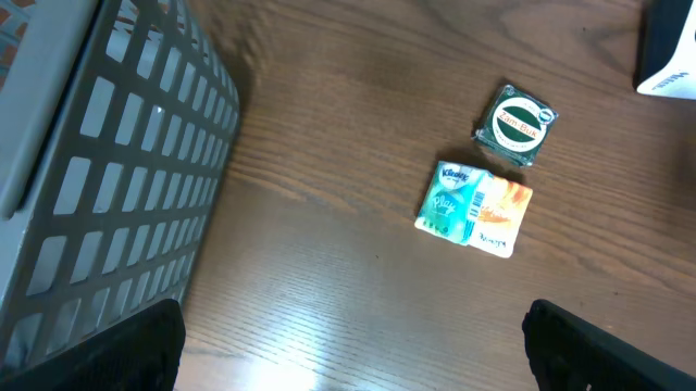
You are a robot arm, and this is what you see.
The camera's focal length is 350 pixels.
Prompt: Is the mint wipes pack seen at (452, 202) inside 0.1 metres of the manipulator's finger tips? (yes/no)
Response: no

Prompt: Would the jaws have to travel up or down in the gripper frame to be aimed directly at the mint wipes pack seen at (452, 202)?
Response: down

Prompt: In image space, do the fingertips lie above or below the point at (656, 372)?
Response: above

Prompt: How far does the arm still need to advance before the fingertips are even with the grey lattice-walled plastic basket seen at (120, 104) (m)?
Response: 0.101 metres

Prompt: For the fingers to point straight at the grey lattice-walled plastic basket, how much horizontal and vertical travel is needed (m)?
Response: left: 0.112 metres, up: 0.037 metres

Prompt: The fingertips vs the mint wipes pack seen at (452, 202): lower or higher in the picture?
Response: lower

